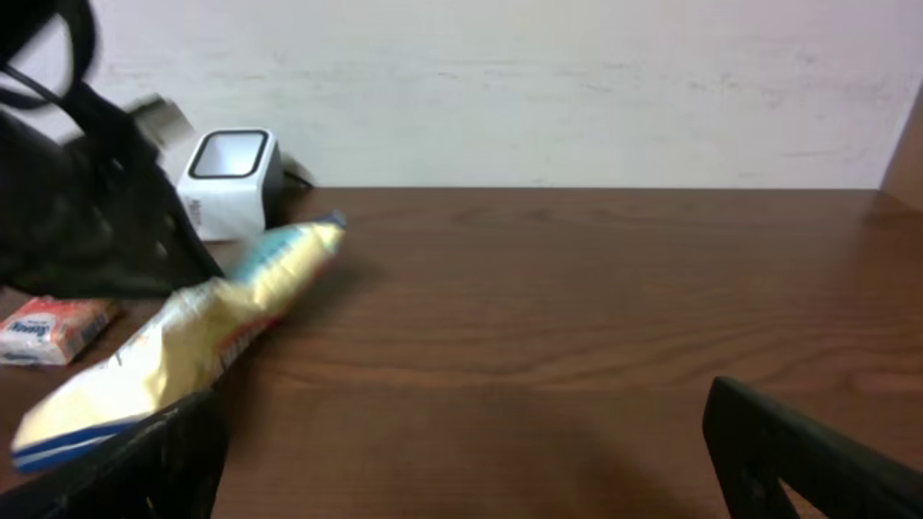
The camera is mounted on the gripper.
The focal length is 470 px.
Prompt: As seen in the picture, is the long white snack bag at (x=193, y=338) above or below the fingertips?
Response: above

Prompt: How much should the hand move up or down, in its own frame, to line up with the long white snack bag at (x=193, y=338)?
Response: down by 9 centimeters

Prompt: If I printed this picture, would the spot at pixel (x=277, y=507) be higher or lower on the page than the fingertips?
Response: lower

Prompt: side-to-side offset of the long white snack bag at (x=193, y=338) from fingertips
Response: left by 16 centimeters

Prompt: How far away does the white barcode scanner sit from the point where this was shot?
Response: around 46 centimeters

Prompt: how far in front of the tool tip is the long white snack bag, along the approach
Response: around 16 centimeters

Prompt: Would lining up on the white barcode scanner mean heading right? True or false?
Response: false

